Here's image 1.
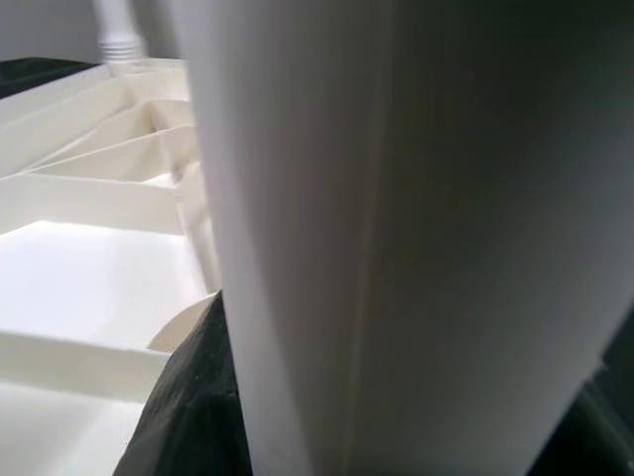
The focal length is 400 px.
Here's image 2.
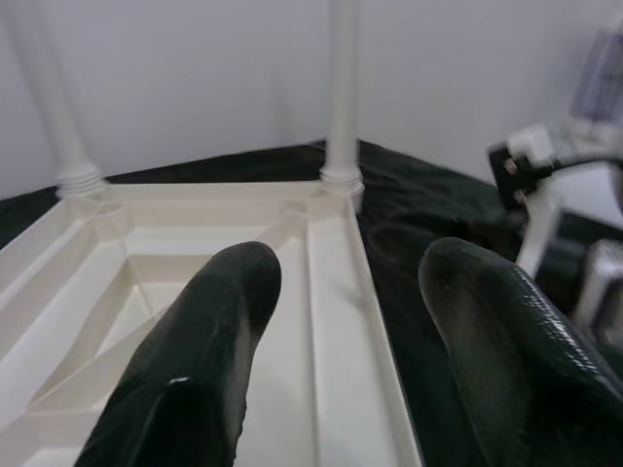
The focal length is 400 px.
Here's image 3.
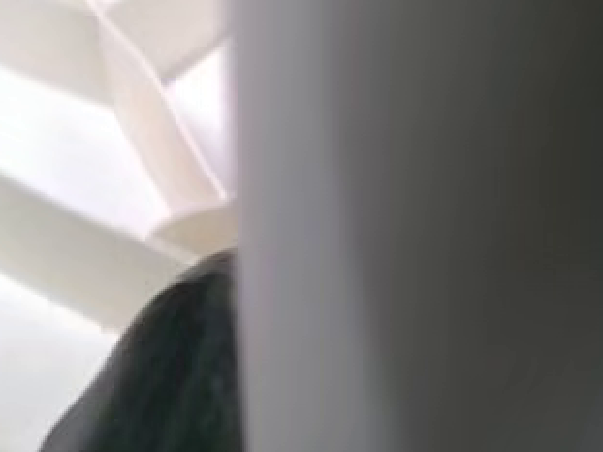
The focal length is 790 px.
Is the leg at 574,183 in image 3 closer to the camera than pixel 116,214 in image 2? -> Yep.
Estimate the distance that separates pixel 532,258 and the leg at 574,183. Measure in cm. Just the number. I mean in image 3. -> 0.7
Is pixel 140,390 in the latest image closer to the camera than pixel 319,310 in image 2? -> Yep.
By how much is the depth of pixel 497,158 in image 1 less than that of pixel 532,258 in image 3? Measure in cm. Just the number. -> 2.3
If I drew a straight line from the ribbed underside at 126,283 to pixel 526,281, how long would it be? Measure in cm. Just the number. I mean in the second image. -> 33.5
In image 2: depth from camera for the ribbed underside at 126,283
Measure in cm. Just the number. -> 33.8
